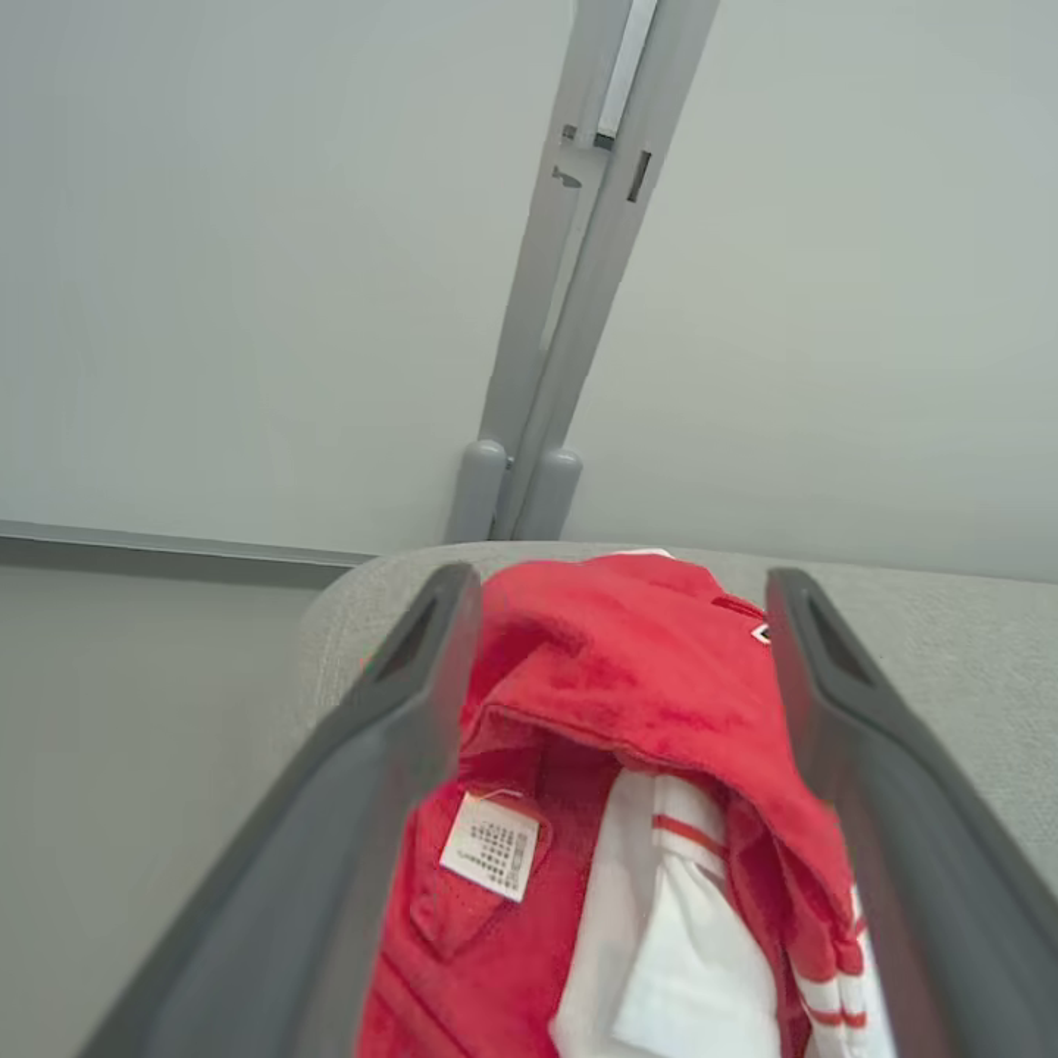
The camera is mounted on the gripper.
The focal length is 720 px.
(1) Quick check: the small white label at x=491, y=844 wider than 5 centimetres?
A. No B. Yes
Solution: A
(2) From the camera, how far is the small white label at x=491, y=844?
A. 5 centimetres B. 8 centimetres C. 21 centimetres D. 13 centimetres
Solution: C
